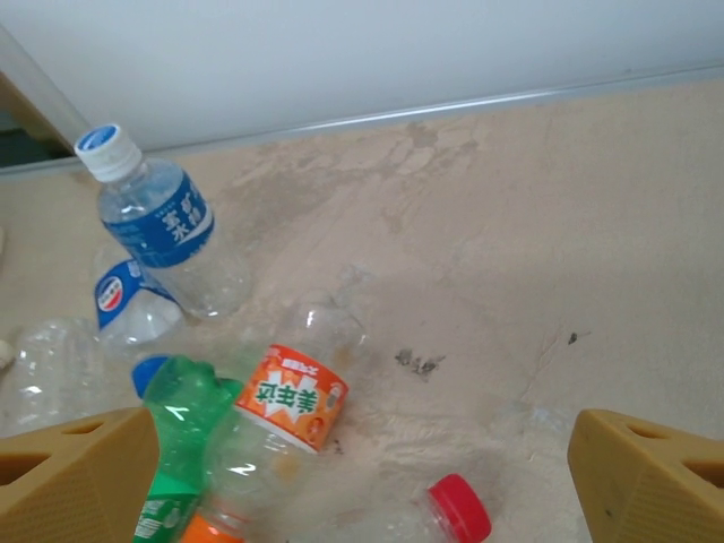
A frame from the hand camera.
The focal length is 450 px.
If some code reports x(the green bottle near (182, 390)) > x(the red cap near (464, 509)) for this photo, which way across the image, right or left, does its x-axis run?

Left.

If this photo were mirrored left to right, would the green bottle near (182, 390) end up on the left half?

No.

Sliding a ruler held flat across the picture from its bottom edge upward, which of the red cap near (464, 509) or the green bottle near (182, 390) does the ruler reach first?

The red cap.

